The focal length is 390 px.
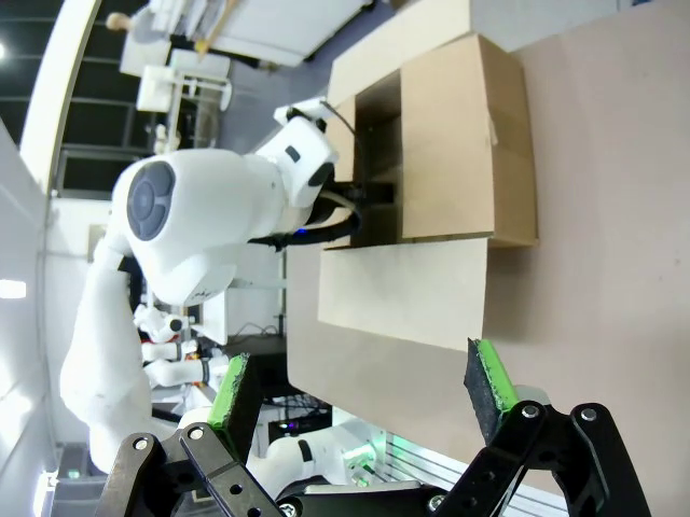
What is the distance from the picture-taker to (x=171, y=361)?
1.82m

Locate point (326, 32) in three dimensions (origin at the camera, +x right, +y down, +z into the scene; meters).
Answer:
(-0.135, -1.589, 2.349)

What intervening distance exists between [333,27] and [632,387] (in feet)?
8.65

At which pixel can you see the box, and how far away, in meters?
(464,141), 0.415 meters

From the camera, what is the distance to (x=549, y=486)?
398mm

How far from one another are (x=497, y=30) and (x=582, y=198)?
4.731 feet

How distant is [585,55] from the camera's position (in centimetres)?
37.1

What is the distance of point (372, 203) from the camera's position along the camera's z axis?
0.48 metres

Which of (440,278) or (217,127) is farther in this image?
(217,127)

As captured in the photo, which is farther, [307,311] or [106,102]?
[106,102]

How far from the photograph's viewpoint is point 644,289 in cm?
32.9

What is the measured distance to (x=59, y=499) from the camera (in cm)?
301.1

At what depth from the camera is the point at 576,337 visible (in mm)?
398

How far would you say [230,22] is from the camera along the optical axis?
2117 millimetres

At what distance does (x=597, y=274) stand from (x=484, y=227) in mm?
145

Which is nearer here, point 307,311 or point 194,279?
point 194,279

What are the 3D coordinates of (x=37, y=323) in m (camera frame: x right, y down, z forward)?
(-3.762, 0.698, 3.704)

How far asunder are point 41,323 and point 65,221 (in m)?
1.38
